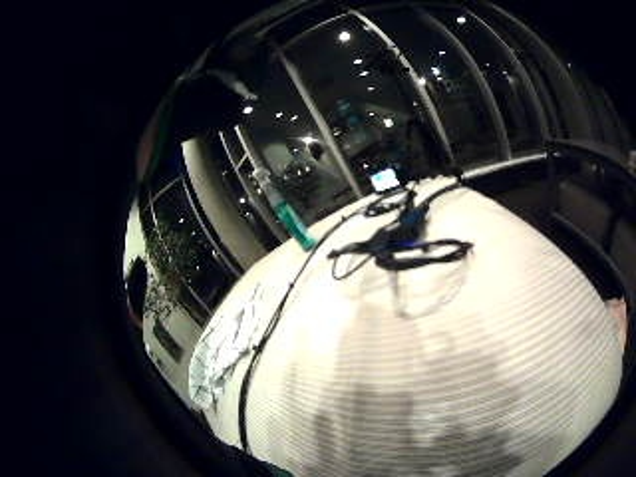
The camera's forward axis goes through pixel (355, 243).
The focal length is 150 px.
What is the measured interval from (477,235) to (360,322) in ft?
0.566

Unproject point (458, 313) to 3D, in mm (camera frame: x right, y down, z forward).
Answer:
(83, 56, 100)

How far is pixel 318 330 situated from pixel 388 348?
97mm

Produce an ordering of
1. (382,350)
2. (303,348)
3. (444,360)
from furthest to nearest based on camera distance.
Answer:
(303,348), (382,350), (444,360)

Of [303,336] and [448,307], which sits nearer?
[448,307]

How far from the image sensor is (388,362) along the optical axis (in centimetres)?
9.7

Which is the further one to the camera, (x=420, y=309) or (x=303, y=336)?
(x=303, y=336)

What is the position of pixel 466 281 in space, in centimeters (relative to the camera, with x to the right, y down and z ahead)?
(10.3, 3.5, 11.8)

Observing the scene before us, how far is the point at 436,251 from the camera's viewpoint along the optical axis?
0.568 feet

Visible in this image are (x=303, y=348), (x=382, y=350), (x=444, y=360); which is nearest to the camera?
(x=444, y=360)

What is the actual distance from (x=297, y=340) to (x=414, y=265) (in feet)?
0.587

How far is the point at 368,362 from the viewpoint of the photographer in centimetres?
10.4

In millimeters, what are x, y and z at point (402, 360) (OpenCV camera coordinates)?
(36, 89, 92)

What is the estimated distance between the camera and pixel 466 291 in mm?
110

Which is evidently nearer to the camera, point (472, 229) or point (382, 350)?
point (382, 350)

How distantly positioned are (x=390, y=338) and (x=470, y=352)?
0.066 meters

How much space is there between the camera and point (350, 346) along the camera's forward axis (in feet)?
0.417

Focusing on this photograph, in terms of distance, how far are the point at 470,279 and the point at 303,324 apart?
21.5cm

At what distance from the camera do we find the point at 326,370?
0.374 ft

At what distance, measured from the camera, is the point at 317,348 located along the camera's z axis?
144mm

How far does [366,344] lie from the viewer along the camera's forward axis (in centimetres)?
12.1

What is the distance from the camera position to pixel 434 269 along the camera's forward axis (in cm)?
15.4

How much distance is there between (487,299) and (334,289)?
0.197 meters
